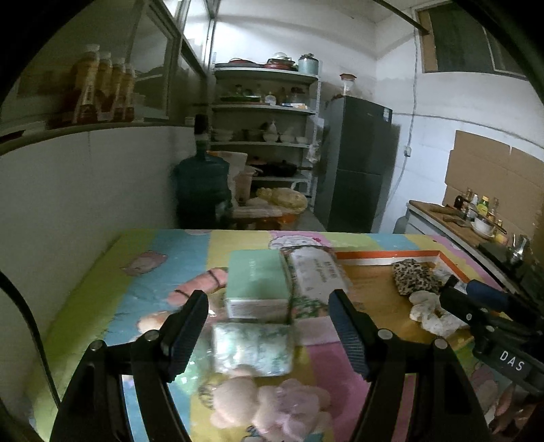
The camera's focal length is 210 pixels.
Tell me by how much pixel (286, 283) is farther from the camera than the point at (272, 405). Round it. 9 cm
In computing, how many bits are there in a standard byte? Eight bits
So how far away from us is the point at (253, 349) in this picture? Round it. 17 cm
In this picture, how far from the camera is the dark fridge at (357, 163)? Round it. 179 cm
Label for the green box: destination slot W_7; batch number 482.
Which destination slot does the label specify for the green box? The label specifies destination slot W_7.
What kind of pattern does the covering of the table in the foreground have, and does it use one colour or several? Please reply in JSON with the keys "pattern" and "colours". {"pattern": "stripes", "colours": "several"}
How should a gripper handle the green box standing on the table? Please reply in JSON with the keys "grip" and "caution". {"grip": "hold it gently by two opposite sides", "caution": "avoid squeezing hard enough to crush it"}
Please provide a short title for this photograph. Robot gripper above a cluttered kitchen table
